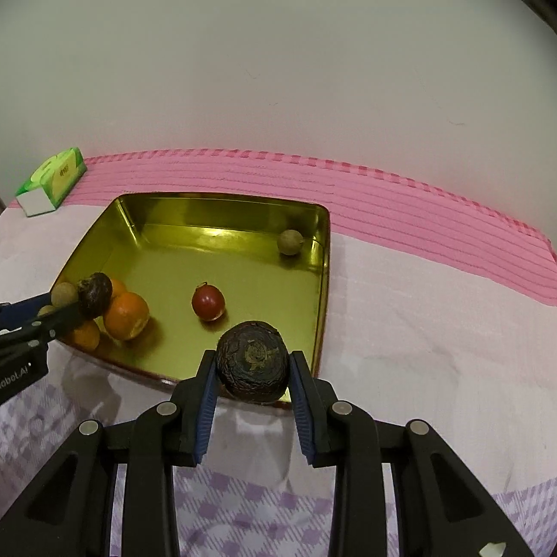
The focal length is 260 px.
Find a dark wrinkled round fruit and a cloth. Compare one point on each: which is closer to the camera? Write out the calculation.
Dark wrinkled round fruit: at (253, 370), depth ≈ 10.6 cm
Cloth: at (448, 321), depth ≈ 20.6 cm
Comparison: 10.6 < 20.6
Closer: dark wrinkled round fruit
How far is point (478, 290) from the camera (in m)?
0.221
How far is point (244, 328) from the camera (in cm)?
11.5
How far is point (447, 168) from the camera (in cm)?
28.5
